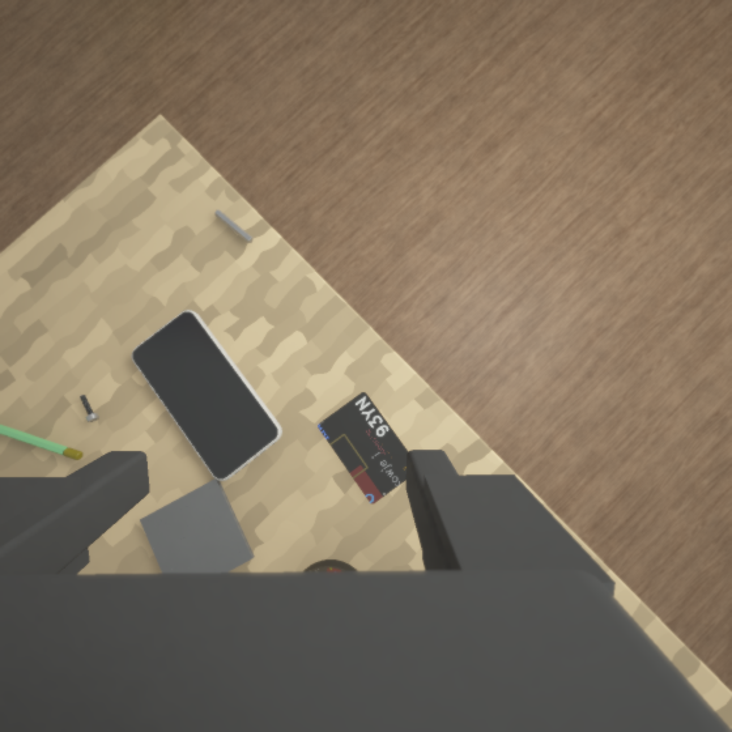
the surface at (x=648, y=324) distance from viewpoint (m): 1.04
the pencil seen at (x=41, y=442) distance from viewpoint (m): 0.35
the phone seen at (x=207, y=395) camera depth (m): 0.35
